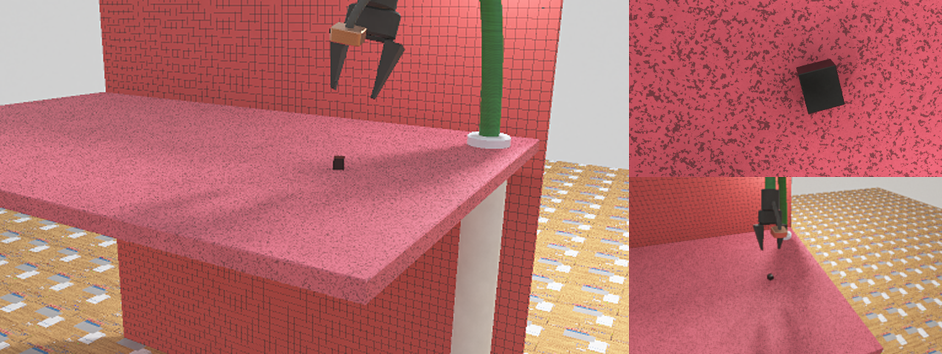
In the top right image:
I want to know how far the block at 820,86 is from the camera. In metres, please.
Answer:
The block at 820,86 sits about 0.206 m away.
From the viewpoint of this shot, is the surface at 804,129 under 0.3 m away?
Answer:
yep
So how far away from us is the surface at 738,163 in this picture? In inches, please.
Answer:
I'd estimate 9.3 in.
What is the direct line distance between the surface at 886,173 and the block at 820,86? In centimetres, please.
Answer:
It's about 7.7 cm.
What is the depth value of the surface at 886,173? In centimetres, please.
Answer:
24.1 cm.
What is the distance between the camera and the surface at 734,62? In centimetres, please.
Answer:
I'd estimate 22.4 cm.
